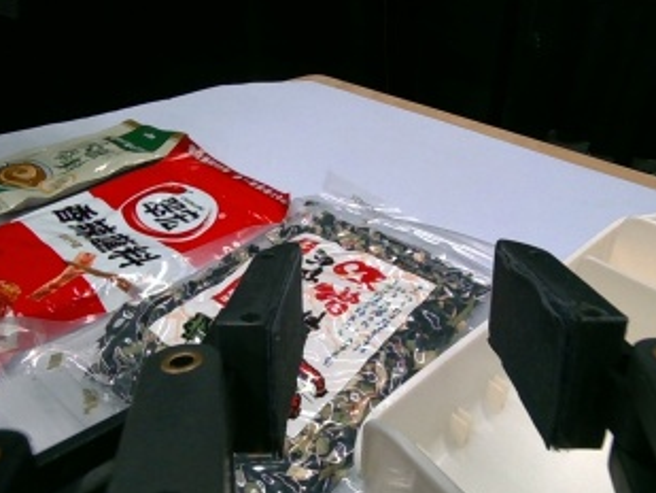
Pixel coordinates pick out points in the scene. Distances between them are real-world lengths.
Input: How far from pixel [440, 130] is pixel [478, 185]?
Output: around 5.1 in
Input: Distance from pixel [85, 466] to pixel [395, 224]?
Output: around 10.9 in
Input: Estimate depth: pixel [440, 130].
Output: around 19.4 in
Input: What distance is pixel [478, 185] from the camera at?
Output: around 15.2 in
Input: From the camera, how far is pixel [355, 343]?
Output: around 8.8 in
Input: What's the camera depth reading for pixel [85, 466]?
Output: around 2.6 in
Input: How far is pixel [62, 404] from me, looking through this camera?
Output: around 8.2 in
Input: Please estimate how far pixel [62, 404] lies from pixel [355, 343].
Output: around 5.2 in
